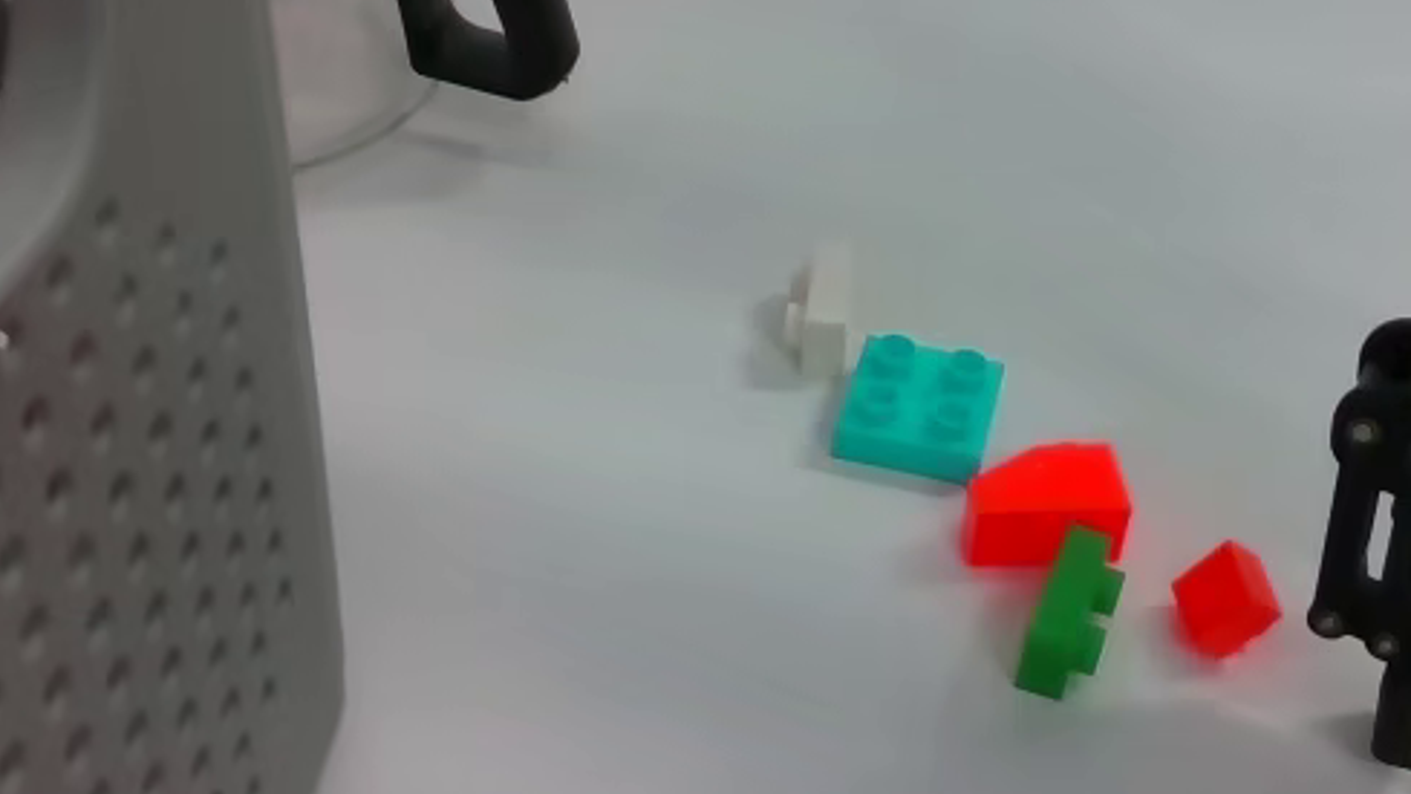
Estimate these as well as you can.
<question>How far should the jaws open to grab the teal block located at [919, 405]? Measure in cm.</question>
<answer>Probably around 3 centimetres.</answer>
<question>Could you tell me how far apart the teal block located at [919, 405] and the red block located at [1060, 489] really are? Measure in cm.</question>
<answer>Straight line: 4 centimetres.</answer>
